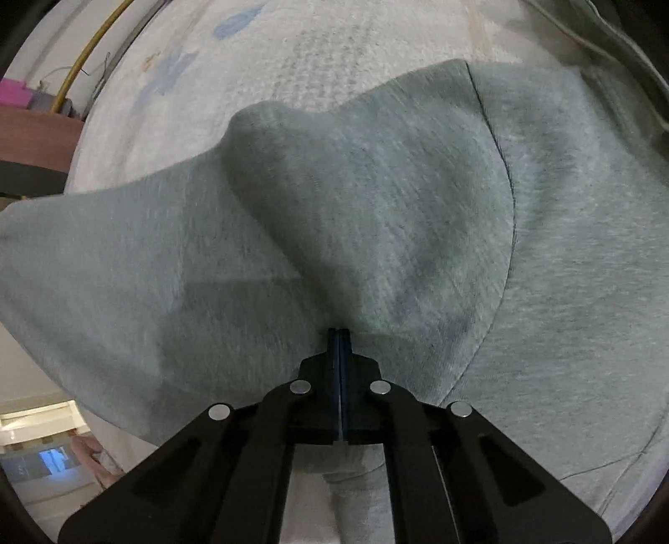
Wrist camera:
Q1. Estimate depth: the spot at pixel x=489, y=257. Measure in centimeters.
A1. Around 10.4 cm.

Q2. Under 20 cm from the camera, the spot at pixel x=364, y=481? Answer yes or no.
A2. Yes

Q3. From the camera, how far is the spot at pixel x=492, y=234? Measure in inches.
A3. 4.1 in from the camera.

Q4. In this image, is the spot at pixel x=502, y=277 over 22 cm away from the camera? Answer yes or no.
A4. No

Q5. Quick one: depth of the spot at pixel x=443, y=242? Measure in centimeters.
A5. Around 10.8 cm.

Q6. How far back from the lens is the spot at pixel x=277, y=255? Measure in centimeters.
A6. About 12.8 cm.

